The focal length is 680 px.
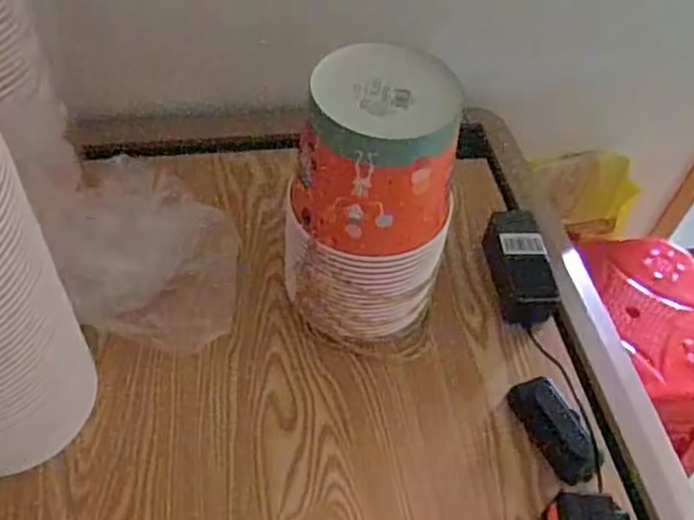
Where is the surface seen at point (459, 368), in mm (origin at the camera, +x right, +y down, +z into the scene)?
(118, 114, 718)

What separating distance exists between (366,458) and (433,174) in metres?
0.275

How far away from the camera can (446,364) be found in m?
0.720

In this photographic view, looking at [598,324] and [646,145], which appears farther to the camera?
[646,145]

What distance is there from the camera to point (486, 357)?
2.389 feet

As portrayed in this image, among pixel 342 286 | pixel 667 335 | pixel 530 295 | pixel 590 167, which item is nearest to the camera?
pixel 342 286

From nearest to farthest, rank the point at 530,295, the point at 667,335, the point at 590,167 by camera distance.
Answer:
1. the point at 530,295
2. the point at 667,335
3. the point at 590,167

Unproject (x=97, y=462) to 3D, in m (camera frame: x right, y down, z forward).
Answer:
(-0.227, 0.184, 0.623)

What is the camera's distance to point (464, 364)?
72.2 cm

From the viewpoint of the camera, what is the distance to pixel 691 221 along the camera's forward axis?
218.9 centimetres

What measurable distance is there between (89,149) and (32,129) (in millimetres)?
99

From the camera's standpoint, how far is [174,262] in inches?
27.54

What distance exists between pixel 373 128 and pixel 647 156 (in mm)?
992

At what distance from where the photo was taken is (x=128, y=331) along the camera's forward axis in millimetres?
681

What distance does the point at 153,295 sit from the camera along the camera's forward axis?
27.22 inches

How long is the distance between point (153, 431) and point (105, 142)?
313 mm

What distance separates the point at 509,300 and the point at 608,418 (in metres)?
0.157

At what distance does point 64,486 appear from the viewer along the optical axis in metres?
0.607

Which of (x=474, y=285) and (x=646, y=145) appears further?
(x=646, y=145)

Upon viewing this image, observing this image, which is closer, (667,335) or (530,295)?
(530,295)

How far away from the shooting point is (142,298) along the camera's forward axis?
68.7cm

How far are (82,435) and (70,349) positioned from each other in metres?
0.096

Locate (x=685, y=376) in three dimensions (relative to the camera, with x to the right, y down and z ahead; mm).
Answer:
(460, 158, 928)
